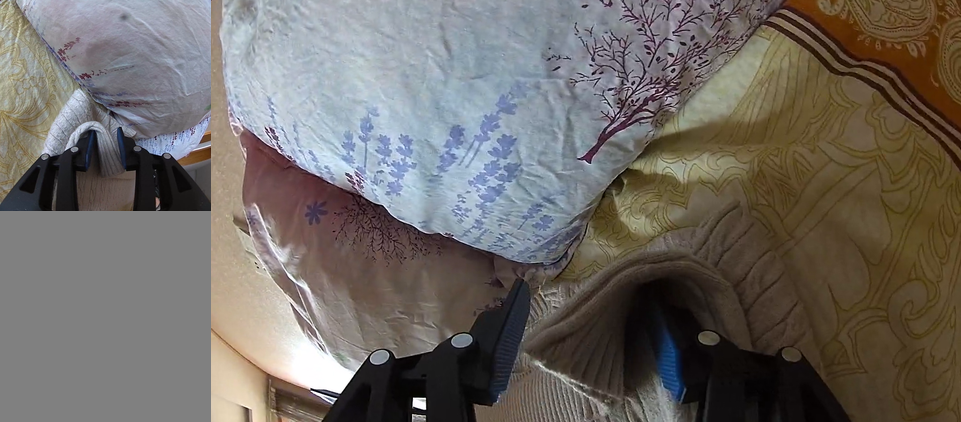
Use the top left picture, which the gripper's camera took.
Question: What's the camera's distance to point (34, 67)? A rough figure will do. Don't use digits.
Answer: nine centimetres

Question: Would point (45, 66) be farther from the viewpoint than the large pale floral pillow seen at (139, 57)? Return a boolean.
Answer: true

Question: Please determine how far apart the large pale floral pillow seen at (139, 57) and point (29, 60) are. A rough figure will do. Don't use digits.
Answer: eleven centimetres

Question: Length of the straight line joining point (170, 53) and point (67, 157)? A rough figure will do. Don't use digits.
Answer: twelve centimetres

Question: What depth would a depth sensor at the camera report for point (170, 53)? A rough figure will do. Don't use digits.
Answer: six centimetres

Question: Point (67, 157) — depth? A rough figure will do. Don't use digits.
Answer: seven centimetres

